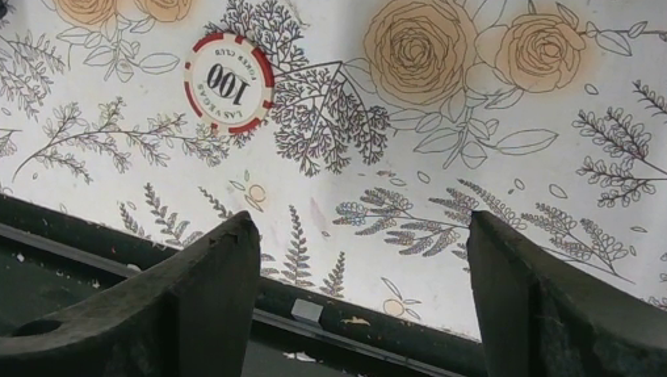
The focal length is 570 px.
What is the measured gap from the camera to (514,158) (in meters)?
0.196

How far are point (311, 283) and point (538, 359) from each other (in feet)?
0.534

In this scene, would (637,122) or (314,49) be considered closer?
(637,122)

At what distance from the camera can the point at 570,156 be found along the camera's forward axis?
7.42 inches

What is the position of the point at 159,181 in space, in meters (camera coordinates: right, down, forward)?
(-0.077, -0.003, 0.259)

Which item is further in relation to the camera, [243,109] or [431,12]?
[243,109]

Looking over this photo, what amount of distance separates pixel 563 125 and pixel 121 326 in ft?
0.512

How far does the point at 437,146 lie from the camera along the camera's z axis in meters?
0.205

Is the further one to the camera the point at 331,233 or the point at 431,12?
the point at 331,233

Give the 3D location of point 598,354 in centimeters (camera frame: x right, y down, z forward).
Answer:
(3.1, 1.9, 6.6)

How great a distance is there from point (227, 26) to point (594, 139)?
14.2 centimetres

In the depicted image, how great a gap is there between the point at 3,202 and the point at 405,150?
8.69 inches

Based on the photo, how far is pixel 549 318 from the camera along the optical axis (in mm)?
84

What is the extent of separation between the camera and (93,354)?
65mm

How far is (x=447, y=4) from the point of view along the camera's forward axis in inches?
7.38

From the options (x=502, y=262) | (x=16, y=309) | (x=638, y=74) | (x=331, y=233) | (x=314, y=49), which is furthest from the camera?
(x=16, y=309)

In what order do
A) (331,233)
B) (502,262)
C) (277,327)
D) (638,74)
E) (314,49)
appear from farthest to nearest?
(277,327) → (331,233) → (314,49) → (638,74) → (502,262)

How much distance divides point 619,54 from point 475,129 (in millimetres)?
52

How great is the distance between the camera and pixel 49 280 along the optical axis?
30.7 cm

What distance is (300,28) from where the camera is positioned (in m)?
0.210

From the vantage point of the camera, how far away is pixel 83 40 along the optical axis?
250mm

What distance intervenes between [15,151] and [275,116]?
148 mm

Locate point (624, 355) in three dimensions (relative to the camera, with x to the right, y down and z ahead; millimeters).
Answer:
(31, 18, 59)
